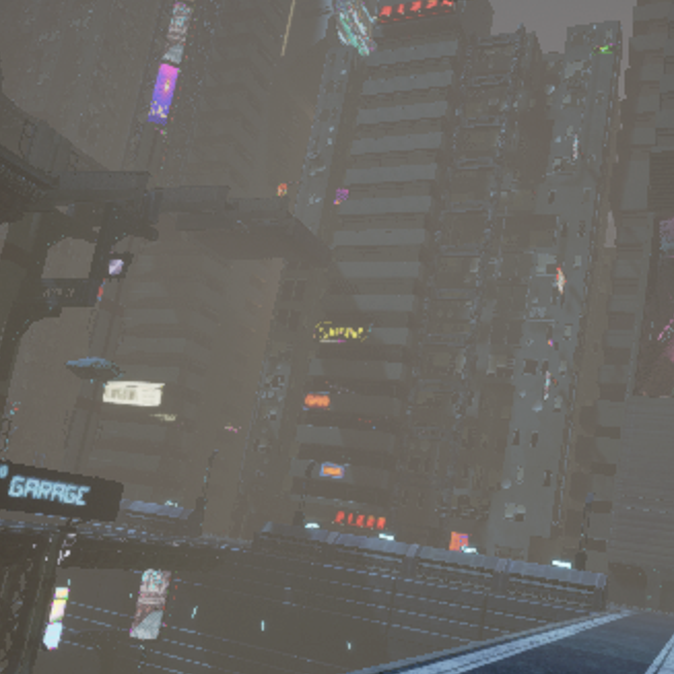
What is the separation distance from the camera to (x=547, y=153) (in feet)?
203

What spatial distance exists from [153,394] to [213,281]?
13.7m

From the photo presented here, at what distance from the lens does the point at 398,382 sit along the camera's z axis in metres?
55.5

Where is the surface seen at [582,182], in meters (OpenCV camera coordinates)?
(20.81, -12.85, 55.77)

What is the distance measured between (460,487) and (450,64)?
3776 centimetres

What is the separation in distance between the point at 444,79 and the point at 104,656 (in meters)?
54.5

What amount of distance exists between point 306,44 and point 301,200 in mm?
23408

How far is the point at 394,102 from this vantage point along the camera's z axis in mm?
65442

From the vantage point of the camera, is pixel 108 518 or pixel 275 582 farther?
pixel 275 582

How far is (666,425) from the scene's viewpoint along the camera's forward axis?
144ft

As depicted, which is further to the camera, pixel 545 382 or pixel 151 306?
pixel 151 306

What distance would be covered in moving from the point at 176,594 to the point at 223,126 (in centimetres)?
5044

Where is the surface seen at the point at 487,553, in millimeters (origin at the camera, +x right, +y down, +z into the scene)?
(11738, 16964, 48770)

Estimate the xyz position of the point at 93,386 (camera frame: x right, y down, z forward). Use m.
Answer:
(-20.64, 4.96, 63.27)

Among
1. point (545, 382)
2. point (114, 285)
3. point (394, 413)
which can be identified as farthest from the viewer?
point (114, 285)

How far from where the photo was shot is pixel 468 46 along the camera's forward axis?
209 ft

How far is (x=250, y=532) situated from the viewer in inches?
2397

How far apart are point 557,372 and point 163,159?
47716 millimetres

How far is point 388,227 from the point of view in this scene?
6100 centimetres

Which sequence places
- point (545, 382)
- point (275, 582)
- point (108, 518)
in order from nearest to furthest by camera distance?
point (108, 518), point (275, 582), point (545, 382)

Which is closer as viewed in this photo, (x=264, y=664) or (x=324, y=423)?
(x=264, y=664)

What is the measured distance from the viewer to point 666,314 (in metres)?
64.8

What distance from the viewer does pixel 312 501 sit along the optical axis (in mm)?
55054
